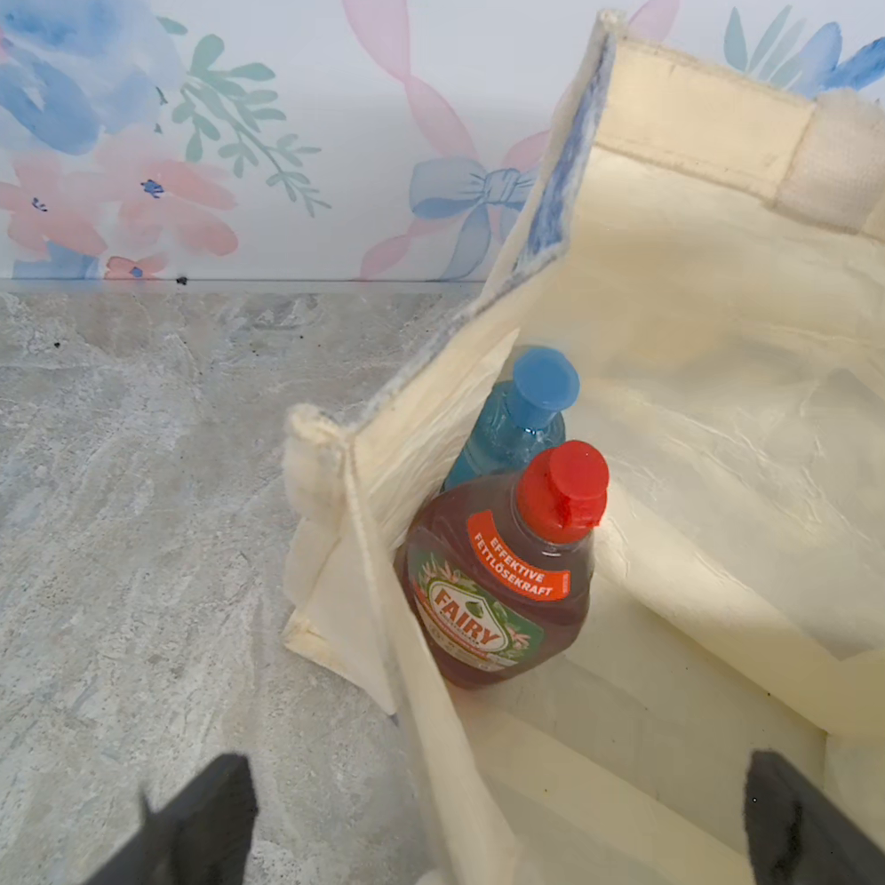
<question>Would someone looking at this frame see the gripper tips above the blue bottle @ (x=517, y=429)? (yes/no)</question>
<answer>no</answer>
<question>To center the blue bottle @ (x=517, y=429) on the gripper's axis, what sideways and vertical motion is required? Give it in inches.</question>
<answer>right 0.3, then down 1.2</answer>
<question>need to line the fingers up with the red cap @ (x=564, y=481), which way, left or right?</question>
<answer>right</answer>
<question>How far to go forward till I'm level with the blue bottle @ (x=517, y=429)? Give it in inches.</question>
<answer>7.1</answer>
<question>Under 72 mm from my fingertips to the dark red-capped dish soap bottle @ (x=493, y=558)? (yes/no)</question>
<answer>no</answer>
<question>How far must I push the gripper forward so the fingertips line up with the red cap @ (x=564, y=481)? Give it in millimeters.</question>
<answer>105</answer>
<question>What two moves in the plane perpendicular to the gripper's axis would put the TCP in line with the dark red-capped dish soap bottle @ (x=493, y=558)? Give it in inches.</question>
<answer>left 0.1, then down 2.0</answer>
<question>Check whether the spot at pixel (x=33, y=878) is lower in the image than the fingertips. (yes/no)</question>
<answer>yes</answer>
